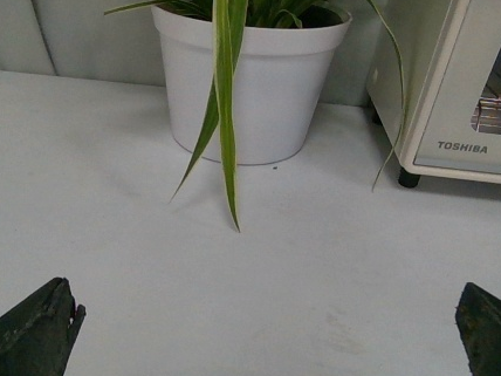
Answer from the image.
- the oven at <498, 62> offset left or right of the jaws: Right by 7.8 in
- remaining stroke from the gripper tips to the oven at <498, 62>: 10.6 in
